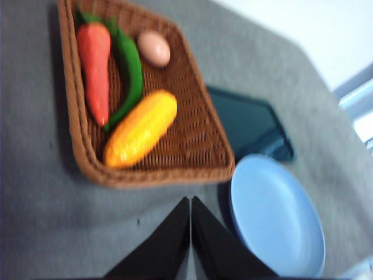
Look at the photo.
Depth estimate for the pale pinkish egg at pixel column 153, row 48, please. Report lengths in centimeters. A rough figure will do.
41cm.
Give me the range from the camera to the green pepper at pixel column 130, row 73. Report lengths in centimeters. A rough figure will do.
36cm.
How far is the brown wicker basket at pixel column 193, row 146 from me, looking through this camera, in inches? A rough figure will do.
15in.
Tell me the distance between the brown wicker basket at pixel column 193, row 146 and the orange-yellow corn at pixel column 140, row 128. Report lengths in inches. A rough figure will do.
4in.
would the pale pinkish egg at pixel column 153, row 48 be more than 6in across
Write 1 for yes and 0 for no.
0
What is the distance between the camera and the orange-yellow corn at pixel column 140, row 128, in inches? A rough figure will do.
12in.
